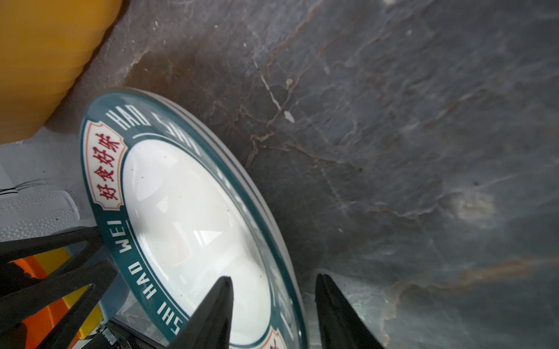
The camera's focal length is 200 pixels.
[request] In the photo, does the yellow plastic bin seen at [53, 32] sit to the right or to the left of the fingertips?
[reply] left
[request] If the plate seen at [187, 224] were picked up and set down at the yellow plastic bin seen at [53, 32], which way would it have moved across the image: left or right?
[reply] left
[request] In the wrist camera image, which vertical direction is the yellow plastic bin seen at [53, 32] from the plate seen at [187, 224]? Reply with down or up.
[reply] up
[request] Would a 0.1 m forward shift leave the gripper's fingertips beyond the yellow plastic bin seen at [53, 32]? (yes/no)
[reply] yes
